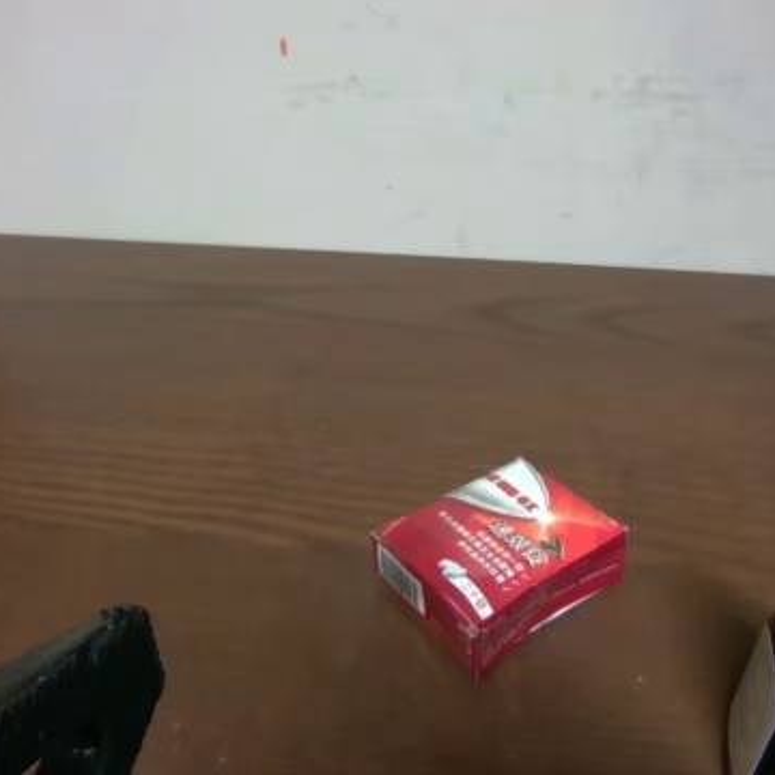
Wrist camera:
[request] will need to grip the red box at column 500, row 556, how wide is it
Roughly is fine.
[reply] In reality, the red box at column 500, row 556 is 85 millimeters wide.
